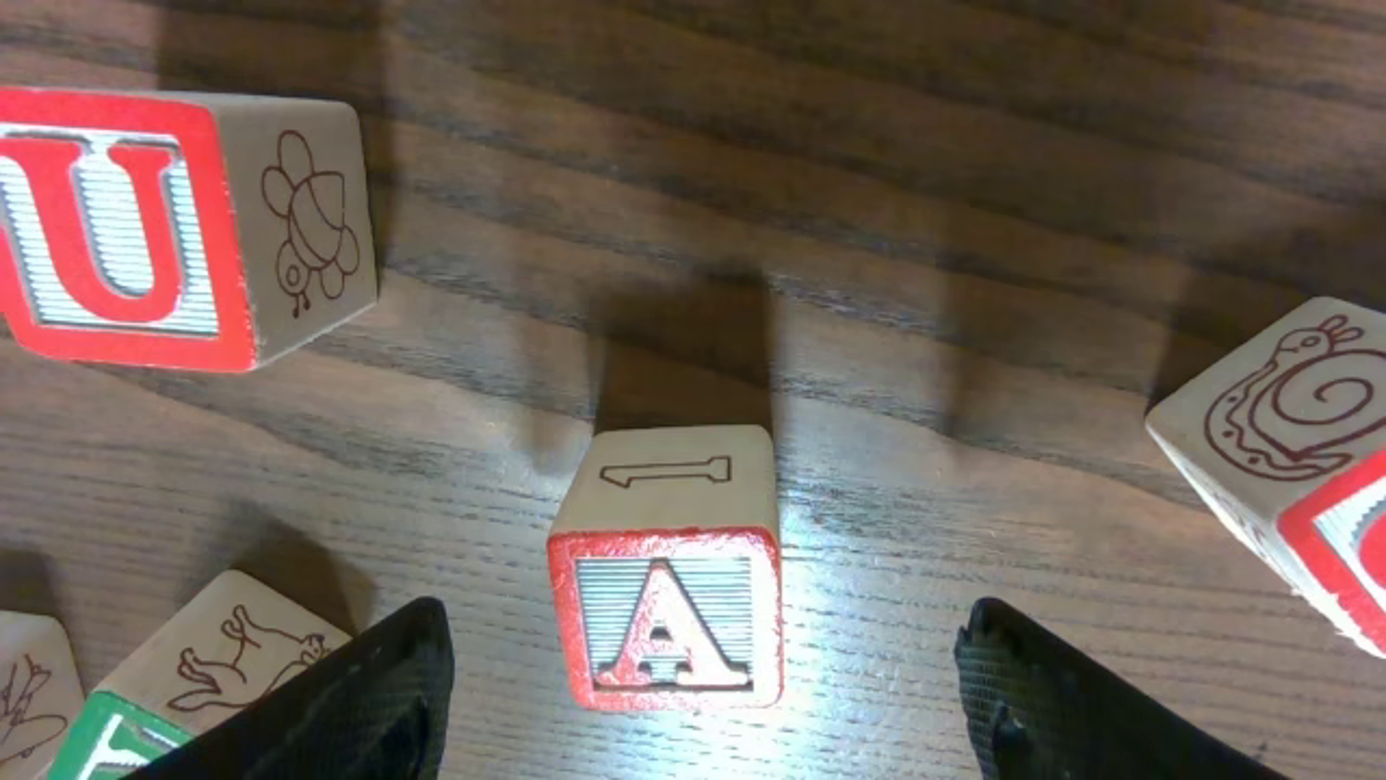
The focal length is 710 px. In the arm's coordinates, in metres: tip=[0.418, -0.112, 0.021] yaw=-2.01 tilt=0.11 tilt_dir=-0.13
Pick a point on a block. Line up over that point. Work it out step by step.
Block: at (189, 252)
Going straight down, the gripper lands at: (690, 640)
Offset right in the image: about -0.055 m
Offset up in the image: about 0.051 m
Image right, in the arm's axes = (cos(yaw), sin(yaw)) = (cos(-2.01), sin(-2.01)) = (-0.425, -0.905)
Image up, in the arm's axes = (-sin(yaw), cos(yaw)) = (0.905, -0.425)
Move = offset right * image right + offset up * image up = -0.055 * (-0.425, -0.905) + 0.051 * (0.905, -0.425) = (0.070, 0.028) m
Target = tip + move = (0.418, -0.112) + (0.070, 0.028) = (0.488, -0.084) m
Length of the move = sqrt(0.070^2 + 0.028^2) = 0.075 m
Lined up before the move (within 0.02 m)? 0.075 >= 0.02, so no
